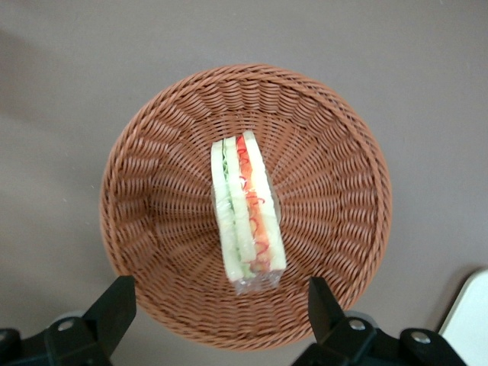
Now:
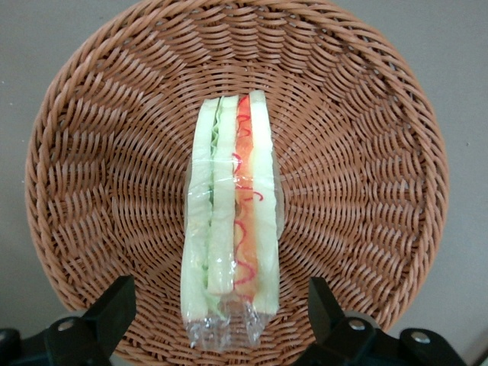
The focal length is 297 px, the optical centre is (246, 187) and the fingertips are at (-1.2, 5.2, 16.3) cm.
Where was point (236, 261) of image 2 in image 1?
[255, 241]
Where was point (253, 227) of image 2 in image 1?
[262, 219]
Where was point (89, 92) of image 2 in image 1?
[135, 152]
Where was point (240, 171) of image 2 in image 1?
[247, 187]
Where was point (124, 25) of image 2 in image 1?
[155, 105]
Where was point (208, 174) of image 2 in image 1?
[226, 192]
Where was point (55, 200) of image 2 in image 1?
[120, 230]
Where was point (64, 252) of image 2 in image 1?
[131, 265]
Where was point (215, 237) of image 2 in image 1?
[239, 229]
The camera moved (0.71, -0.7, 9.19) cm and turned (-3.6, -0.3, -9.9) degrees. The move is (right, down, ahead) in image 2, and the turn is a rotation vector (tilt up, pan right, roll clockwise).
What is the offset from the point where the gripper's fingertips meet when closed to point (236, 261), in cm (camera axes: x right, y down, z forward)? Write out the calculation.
Match in image 1: (255, 241)
Lens distortion: small
With the camera's turn undone = (255, 241) rotated by (3.6, 0.3, 9.9) degrees = (249, 223)
Disparity in y = 223 − 261 = -38 px
Pixels from centre = 223 − 187 = 36 px
Depth = (focal length × move down − pixels from centre × move ahead) / disparity = (297 × (-0.7) − 36 × 9.19) / (-38) = (-207.9 − 330.84) / (-38) = -538.74 / (-38) = 14.2 cm
Right of the camera = (x − centre x) × depth / focal length = (236 − 246) × 14.2 / 297 = -0.5 cm
Down from the camera = (y − centre y) × depth / focal length = (261 − 187) × 14.2 / 297 = 3.5 cm
Offset = (right, down, depth) − fingertips = (-0.5, 3.5, 14.2) − (-1.2, 5.2, 16.3) = (0.7, -1.7, -2.1) cm
If I closed now, would that point be between the fingertips? no
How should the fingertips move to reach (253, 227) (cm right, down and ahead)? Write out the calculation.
Match in image 1: (262, 219)
Lens distortion: small
With the camera's turn undone = (262, 219) rotated by (3.6, 0.3, 9.9) degrees = (259, 203)
Disparity in y = 203 − 227 = -24 px
Pixels from centre = 203 − 187 = 16 px
Depth = (focal length × move down − pixels from centre × move ahead) / disparity = (297 × (-0.7) − 16 × 9.19) / (-24) = (-207.9 − 147.04) / (-24) = -354.94 / (-24) = 14.8 cm
Right of the camera = (x − centre x) × depth / focal length = (253 − 246) × 14.8 / 297 = 0.3 cm
Down from the camera = (y − centre y) × depth / focal length = (227 − 187) × 14.8 / 297 = 2.0 cm
Offset = (right, down, depth) − fingertips = (0.3, 2.0, 14.8) − (-1.2, 5.2, 16.3) = (1.5, -3.2, -1.5) cm
If I closed now, would that point be between the fingertips? no
